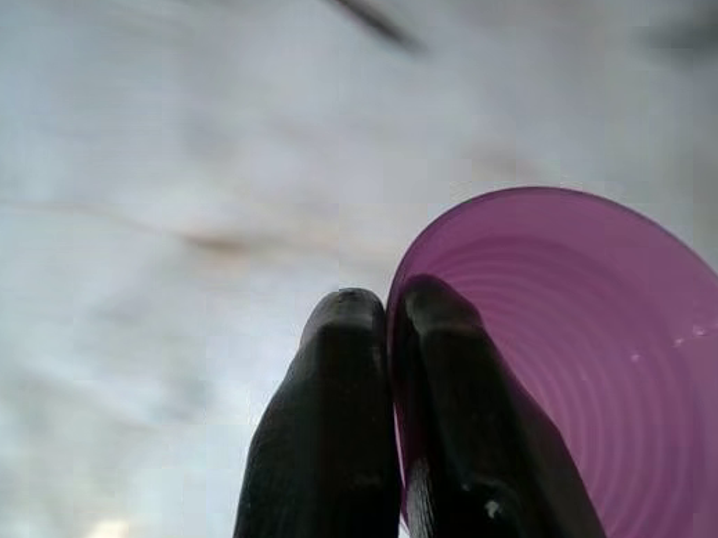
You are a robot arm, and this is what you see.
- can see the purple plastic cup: Yes
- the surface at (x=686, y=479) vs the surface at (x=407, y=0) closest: The surface at (x=686, y=479)
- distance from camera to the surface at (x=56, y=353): 103 centimetres
